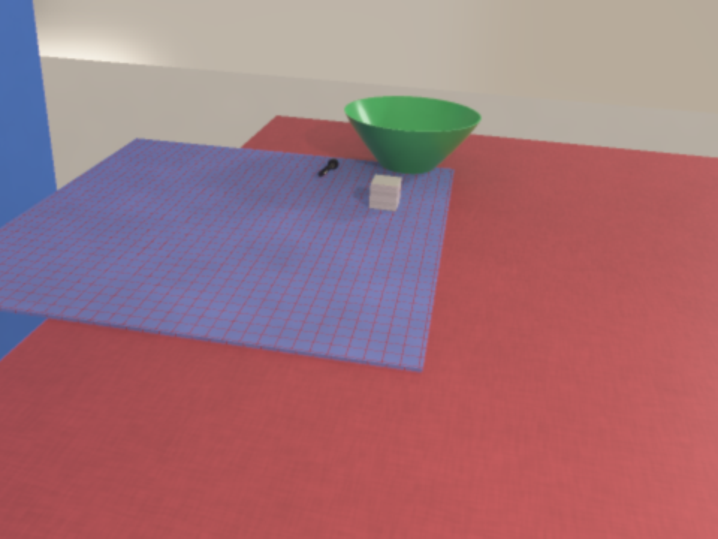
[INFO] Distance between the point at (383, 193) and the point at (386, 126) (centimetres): 17.2
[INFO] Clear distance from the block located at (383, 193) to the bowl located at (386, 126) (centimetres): 5.0
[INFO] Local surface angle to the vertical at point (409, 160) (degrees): 39
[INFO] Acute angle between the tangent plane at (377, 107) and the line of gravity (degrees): 32
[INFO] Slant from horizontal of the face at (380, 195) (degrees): 90
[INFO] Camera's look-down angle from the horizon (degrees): 26
